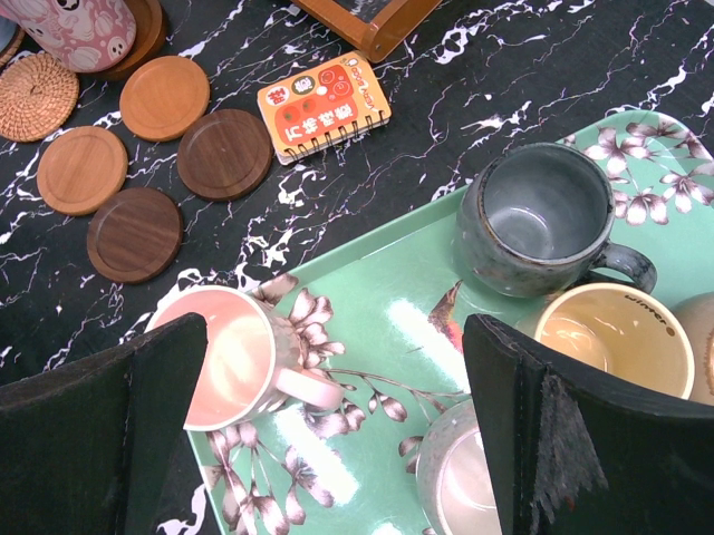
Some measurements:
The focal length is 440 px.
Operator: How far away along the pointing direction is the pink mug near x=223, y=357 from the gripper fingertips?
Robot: 8.7 centimetres.
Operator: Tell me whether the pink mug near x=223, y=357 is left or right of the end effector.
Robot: Left.
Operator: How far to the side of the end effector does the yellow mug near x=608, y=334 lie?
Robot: Right by 17.9 centimetres.
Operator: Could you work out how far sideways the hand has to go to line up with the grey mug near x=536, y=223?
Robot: Right by 15.0 centimetres.
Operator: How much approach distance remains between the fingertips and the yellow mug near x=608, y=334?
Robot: 7.0 centimetres.
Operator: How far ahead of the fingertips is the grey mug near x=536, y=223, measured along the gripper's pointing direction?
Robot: 16.3 centimetres.
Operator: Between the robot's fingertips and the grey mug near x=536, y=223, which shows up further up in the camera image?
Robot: The grey mug near x=536, y=223.
